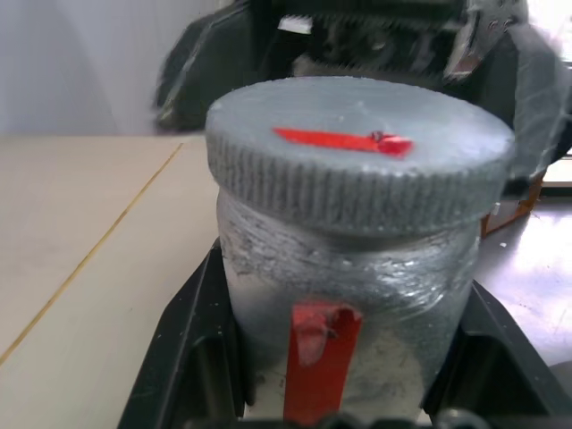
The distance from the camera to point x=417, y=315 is 54 millimeters.
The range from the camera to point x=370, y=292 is 52 millimeters.
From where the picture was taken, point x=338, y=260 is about 51 millimeters away.
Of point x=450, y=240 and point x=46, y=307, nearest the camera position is point x=450, y=240.
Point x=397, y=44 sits 91 millimeters from the camera.
